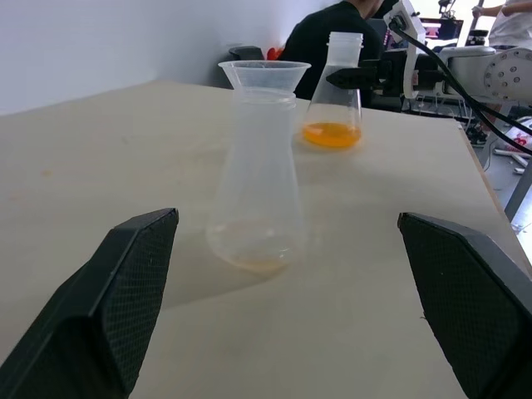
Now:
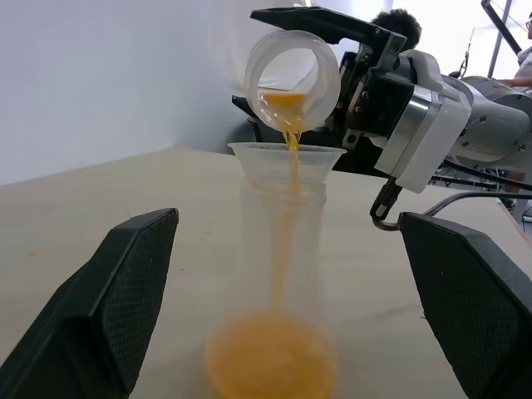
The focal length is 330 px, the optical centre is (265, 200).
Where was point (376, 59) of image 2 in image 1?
out of view
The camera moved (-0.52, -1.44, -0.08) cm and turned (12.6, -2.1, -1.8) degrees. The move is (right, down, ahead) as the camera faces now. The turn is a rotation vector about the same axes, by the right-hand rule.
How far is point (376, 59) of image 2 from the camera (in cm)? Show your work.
In image 1: out of view, so can't triangulate
Depth by eye ≈ 19.2 cm
